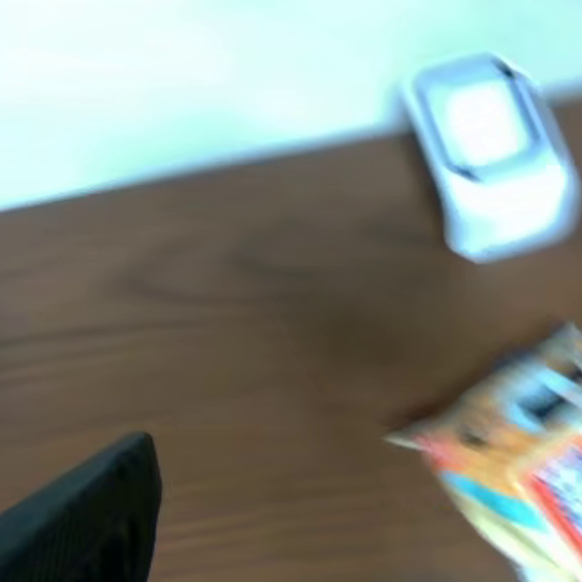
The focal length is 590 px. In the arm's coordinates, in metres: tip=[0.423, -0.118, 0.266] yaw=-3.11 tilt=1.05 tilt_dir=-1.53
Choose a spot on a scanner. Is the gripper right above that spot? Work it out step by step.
Scanner: pixel (491, 151)
Going straight down, the gripper lands: below the picture
Gap right in the picture ≈ 0.074 m
Gap up in the picture ≈ 0.265 m
Picture right, in the arm's axes = (cos(yaw), sin(yaw)) = (cos(-3.11), sin(-3.11)) = (-1.000, -0.032)
Picture up, in the arm's axes = (-sin(yaw), cos(yaw)) = (0.032, -1.000)
Move = gap right * picture right + gap up * picture up = 0.074 * (-1.000, -0.032) + 0.265 * (0.032, -1.000) = (-0.066, -0.267) m
Goal = tip + move = (0.423, -0.118) + (-0.066, -0.267) = (0.357, -0.385) m
Distance to move = sqrt((-0.066)^2 + (-0.267)^2) = 0.275 m
Lined up (within 0.02 m)? 0.275 >= 0.02, so no
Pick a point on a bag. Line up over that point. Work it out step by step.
Bag: pixel (536, 476)
Going straight down, the gripper lands: below the picture
Gap right in the picture ≈ 0.078 m
Gap up in the picture ≈ 0.049 m
Picture right, in the arm's axes = (cos(yaw), sin(yaw)) = (cos(-3.11), sin(-3.11)) = (-1.000, -0.032)
Picture up, in the arm's axes = (-sin(yaw), cos(yaw)) = (0.032, -1.000)
Move = gap right * picture right + gap up * picture up = 0.078 * (-1.000, -0.032) + 0.049 * (0.032, -1.000) = (-0.076, -0.051) m
Goal = tip + move = (0.423, -0.118) + (-0.076, -0.051) = (0.347, -0.169) m
Distance to move = sqrt((-0.076)^2 + (-0.051)^2) = 0.092 m
Lined up to begin with (within 0.02 m)? 0.092 >= 0.02, so no
